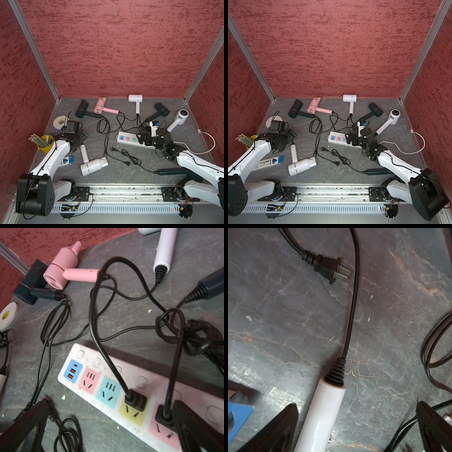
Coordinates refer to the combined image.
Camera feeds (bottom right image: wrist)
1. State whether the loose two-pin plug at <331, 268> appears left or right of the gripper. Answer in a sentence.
Aligning the TCP with the loose two-pin plug at <331, 268> requires a shift to the left.
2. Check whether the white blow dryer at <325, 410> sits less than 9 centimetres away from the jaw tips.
yes
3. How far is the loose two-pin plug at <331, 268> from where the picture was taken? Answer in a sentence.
The depth of the loose two-pin plug at <331, 268> is 14.5 centimetres.
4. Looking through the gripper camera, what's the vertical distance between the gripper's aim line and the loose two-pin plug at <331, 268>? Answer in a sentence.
To line the gripper up with the loose two-pin plug at <331, 268> in its own frame, it must move 8.4 centimetres up.
